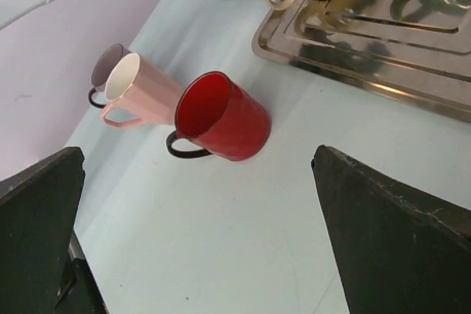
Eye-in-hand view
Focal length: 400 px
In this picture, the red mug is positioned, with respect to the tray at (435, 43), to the left.
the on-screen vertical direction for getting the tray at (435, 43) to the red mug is down
